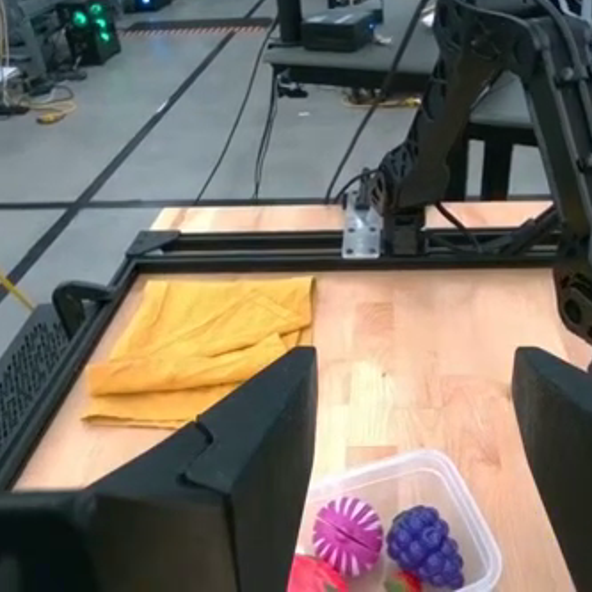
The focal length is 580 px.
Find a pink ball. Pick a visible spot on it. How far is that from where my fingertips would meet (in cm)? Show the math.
Where the fingertips would meet: pixel (420, 378), depth ≈ 11.0 cm
Pink ball: pixel (349, 528), depth ≈ 42.7 cm
Ahead = object depth − fingertip depth = 42.7 − 11.0 = 31.7 cm
Right of the fingertips ≈ -2.3 cm
Down from the fingertips ≈ 16.7 cm
Straight-line distance = √(ahead² + right² + down²) = √(31.7² + (-2.3)² + 16.7²) = 35.9 cm
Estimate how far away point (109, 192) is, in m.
2.921
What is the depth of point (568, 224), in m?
0.407
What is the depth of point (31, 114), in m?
3.860
